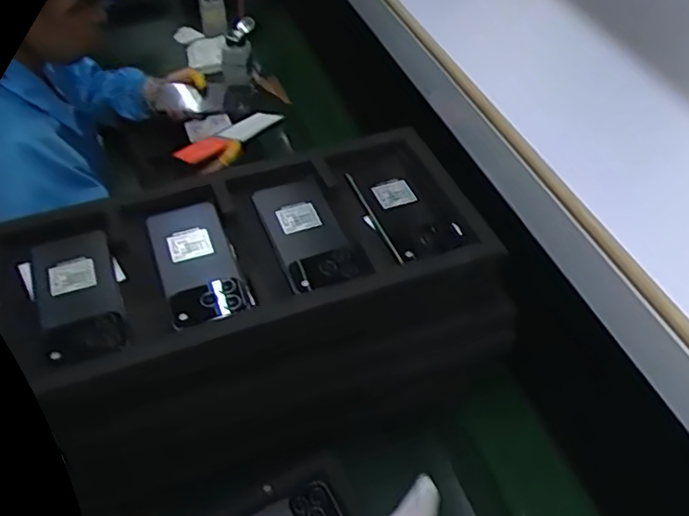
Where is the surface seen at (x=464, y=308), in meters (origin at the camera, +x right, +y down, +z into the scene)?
(0.128, 0.054, 0.670)

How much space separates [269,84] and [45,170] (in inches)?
21.79

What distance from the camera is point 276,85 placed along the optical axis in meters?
1.25

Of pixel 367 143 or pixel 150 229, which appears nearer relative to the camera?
pixel 150 229

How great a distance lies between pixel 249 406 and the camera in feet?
2.16

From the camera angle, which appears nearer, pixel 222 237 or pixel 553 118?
pixel 222 237

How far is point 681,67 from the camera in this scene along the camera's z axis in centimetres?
94.4

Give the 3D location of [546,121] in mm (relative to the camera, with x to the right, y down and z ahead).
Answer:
(375, -253, 1169)

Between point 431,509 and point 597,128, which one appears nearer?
point 431,509

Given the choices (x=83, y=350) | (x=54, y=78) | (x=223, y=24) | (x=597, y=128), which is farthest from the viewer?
(x=223, y=24)

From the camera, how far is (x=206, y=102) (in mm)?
1048

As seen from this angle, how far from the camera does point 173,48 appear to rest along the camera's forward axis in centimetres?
138.0

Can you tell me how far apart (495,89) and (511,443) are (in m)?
0.68

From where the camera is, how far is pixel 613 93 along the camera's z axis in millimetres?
1080

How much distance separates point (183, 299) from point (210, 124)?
549 mm

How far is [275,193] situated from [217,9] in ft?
2.39

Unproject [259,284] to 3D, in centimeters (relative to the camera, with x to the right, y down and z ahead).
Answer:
(-8.1, 2.5, 60.4)

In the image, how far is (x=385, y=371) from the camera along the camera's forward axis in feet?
2.33

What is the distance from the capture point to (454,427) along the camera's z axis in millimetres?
804

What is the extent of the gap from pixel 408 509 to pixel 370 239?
0.30 meters

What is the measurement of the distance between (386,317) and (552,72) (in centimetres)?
72.6

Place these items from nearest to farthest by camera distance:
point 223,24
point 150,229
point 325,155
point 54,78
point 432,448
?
point 150,229, point 325,155, point 432,448, point 54,78, point 223,24

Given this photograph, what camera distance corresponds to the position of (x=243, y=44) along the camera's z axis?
1176 millimetres
